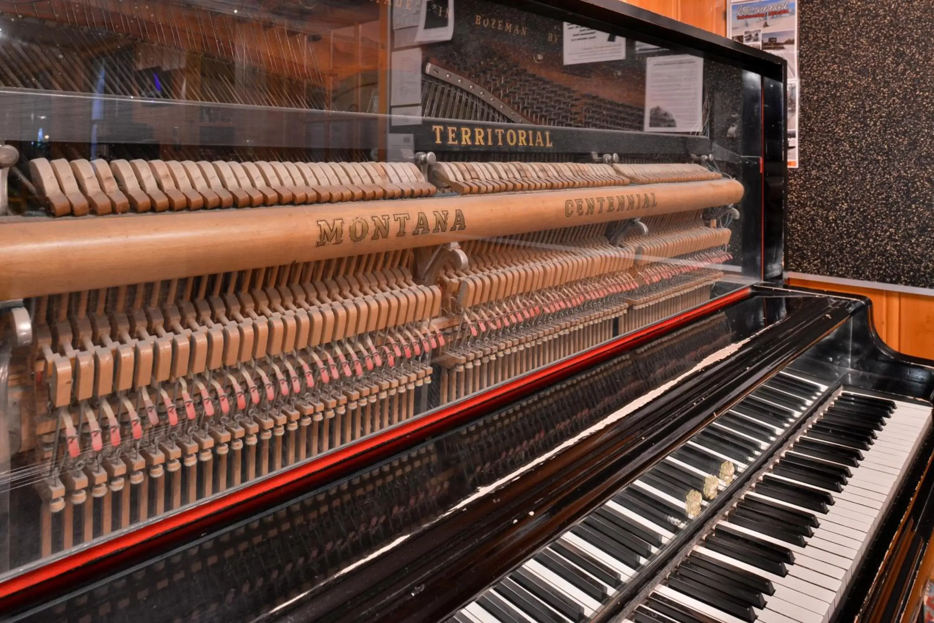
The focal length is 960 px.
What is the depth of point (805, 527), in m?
0.938
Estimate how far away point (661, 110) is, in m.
1.153
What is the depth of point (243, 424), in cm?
69.7
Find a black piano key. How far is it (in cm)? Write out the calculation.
Pixel: (719, 587)
Opposite edges: (675, 569), (764, 604)
Size in pixels = sqrt((764 - 675)^2 + (604 - 569)^2) = 96 px
True size ≈ 8.3 cm
Distance = focal length * true size / size in pixels = 960 * 8.3 / 96 = 83.0 cm
